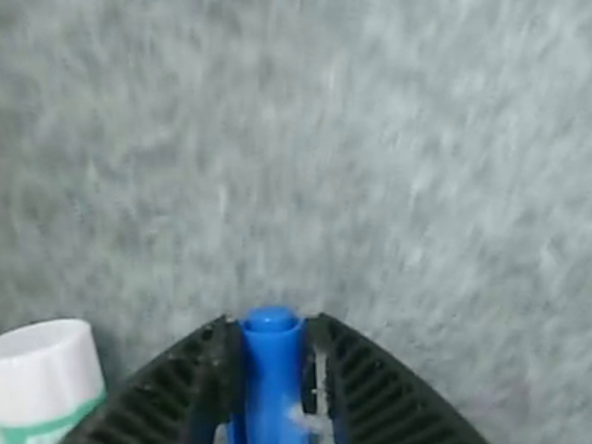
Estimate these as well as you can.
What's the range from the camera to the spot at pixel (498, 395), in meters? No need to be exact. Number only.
0.13

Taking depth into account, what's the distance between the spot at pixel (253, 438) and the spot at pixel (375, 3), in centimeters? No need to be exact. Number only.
8

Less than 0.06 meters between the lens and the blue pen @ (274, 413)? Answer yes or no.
No

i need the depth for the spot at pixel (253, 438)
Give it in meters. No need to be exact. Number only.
0.12

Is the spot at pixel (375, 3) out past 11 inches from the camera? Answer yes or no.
No

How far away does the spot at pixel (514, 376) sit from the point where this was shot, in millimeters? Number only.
128

